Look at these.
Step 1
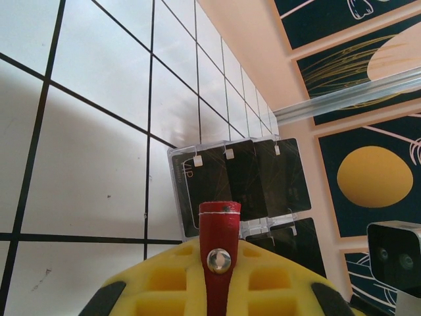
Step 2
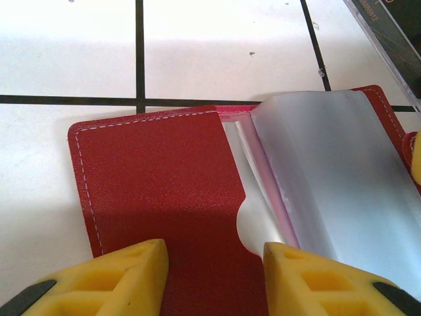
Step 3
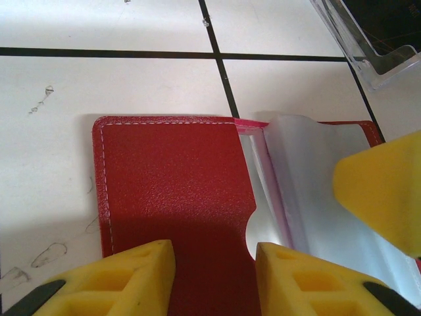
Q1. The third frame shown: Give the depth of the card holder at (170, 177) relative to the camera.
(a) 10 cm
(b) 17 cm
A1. a

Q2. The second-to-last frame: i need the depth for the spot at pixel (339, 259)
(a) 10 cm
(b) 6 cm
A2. a

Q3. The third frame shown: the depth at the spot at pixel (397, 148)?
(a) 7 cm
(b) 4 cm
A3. a

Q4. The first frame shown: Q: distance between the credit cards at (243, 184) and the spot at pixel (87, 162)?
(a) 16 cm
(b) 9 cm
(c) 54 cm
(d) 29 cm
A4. a

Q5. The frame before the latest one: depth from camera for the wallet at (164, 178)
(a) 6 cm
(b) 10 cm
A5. b

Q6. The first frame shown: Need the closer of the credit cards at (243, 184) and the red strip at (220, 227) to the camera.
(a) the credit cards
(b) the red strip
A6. b

